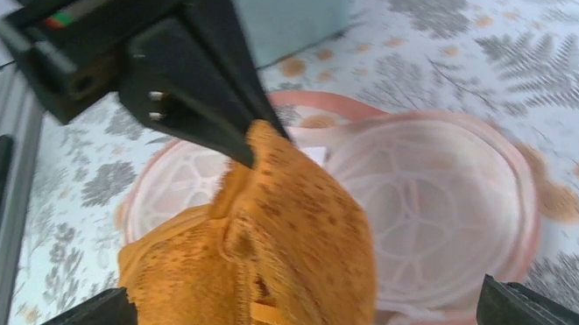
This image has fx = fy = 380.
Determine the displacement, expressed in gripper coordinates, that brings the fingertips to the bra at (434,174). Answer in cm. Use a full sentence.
You'd move 9 centimetres to the right, 6 centimetres down and 20 centimetres forward.
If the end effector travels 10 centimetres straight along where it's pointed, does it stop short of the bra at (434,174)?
Yes
